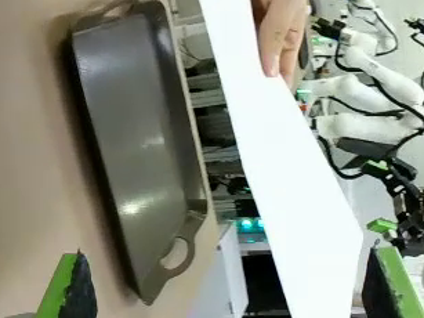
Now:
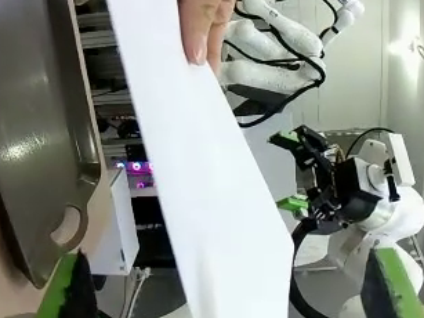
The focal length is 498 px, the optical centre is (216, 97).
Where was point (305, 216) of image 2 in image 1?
[394, 237]
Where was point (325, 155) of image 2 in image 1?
[414, 183]
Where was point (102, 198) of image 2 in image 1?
[209, 234]
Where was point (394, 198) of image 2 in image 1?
out of view
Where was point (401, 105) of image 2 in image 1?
out of view
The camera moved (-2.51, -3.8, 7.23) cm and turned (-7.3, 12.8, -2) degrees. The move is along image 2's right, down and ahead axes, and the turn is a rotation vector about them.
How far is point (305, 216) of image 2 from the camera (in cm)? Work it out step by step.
Same point in image 1: (394, 237)
Lens distortion: too large to triangulate
Depth by eye ≈ 61.1 cm
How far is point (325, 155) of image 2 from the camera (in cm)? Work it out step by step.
Same point in image 1: (414, 183)
Lens distortion: too large to triangulate
Depth by eye ≈ 69.4 cm
